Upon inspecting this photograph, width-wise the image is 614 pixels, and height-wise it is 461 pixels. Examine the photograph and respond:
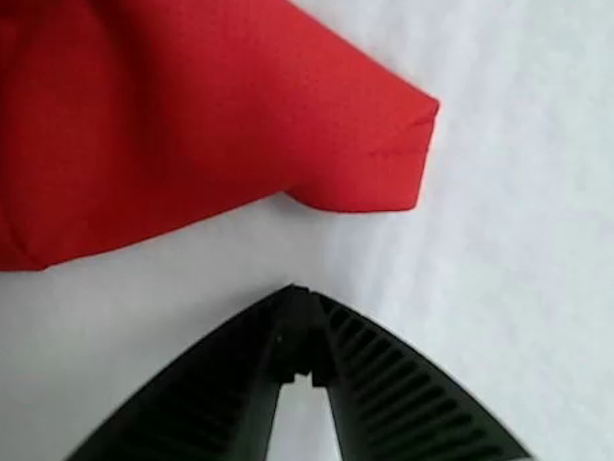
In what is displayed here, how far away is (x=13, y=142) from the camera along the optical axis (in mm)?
126

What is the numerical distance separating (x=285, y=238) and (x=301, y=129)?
0.03 metres

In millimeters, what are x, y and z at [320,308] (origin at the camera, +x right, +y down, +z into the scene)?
(3, 16, 124)

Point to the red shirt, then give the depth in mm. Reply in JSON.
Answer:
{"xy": [118, 101], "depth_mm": 119}

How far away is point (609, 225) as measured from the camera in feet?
0.39

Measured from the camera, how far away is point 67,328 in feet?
0.47

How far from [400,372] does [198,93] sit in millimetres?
63

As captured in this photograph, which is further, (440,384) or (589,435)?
(589,435)

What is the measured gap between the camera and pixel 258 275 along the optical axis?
0.14 metres

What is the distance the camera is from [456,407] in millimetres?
93

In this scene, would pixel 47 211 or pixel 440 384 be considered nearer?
pixel 440 384

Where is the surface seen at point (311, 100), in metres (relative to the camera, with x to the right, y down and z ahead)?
(0.001, -0.025, 0.113)

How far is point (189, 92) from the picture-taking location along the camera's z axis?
11.3 centimetres

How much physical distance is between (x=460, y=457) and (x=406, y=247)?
5.2cm

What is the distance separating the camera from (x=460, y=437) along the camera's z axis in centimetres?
8.6

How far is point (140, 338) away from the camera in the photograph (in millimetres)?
141

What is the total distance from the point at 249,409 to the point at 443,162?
0.206 feet
